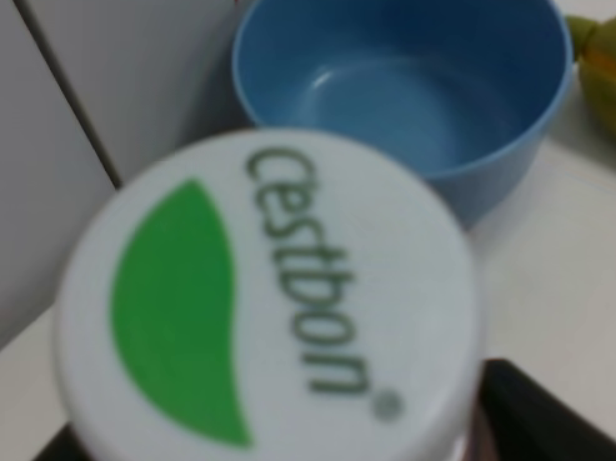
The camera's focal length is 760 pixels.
Estimate the camera's range to the spot at (586,123). Measure in millimetres.
=> 287 millimeters
Report the point-to-point distance between the spot at (260,60) and the spot at (509,352). Measure in millimetres.
=> 127 millimeters
Depth to the spot at (545,381), please. Measure in millimetres.
=> 235 millimeters
